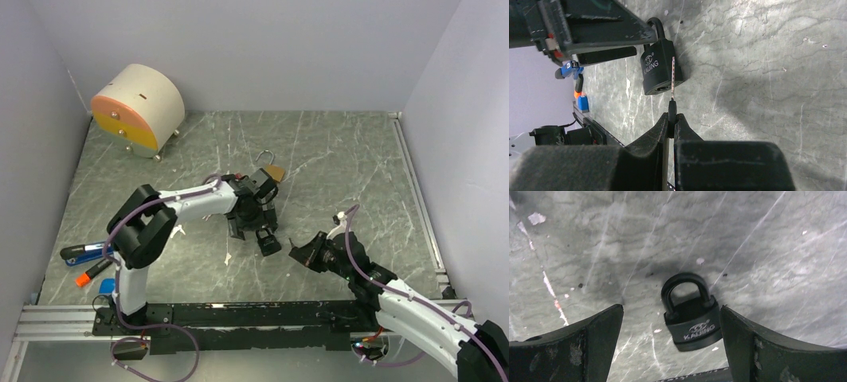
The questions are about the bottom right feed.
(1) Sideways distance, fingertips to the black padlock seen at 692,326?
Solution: 0.8 in to the right
